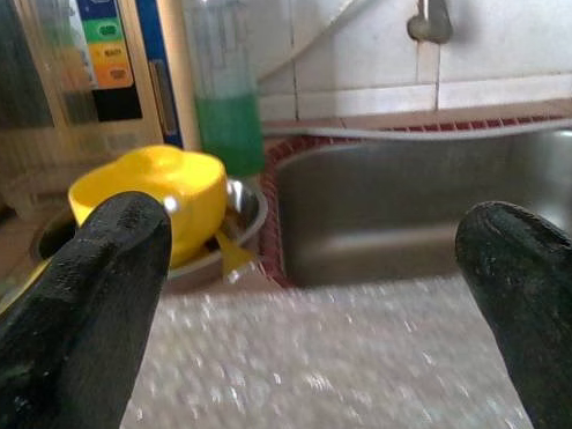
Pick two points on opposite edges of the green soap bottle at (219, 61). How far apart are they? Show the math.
Physical span: about 5.1 cm
Endpoints: (192, 64), (247, 58)
Apparent span = sqrt((247 - 192)^2 + (64 - 58)^2) = 55 px
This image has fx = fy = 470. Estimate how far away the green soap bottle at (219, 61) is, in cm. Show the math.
Depth = focal length * physical span / apparent span = 470 * 5.1 / 55 = 43.6 cm
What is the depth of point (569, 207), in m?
0.579
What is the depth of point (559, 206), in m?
0.586
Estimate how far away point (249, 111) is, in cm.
45.0
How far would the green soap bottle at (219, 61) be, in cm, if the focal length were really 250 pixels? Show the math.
Depth = focal length * physical span / apparent span = 250 * 5.1 / 55 = 23.2 cm
